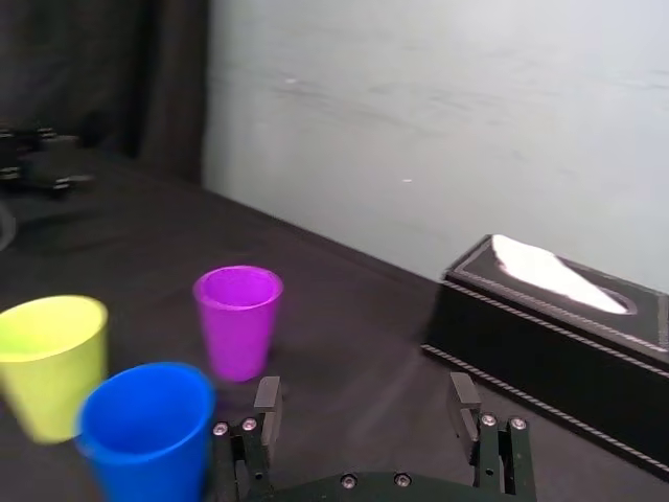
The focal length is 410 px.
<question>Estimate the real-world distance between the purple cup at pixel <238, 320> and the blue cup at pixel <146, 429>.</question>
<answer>3.6in</answer>
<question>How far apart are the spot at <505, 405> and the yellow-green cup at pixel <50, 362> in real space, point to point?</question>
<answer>13.5in</answer>
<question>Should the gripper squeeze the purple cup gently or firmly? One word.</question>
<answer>Gently</answer>
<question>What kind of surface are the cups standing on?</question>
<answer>A dark, cloth-like tabletop</answer>
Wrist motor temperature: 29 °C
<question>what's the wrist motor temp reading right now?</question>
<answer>29 °C</answer>
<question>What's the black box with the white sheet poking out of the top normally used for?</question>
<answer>It holds tissues and dispenses them one at a time.</answer>
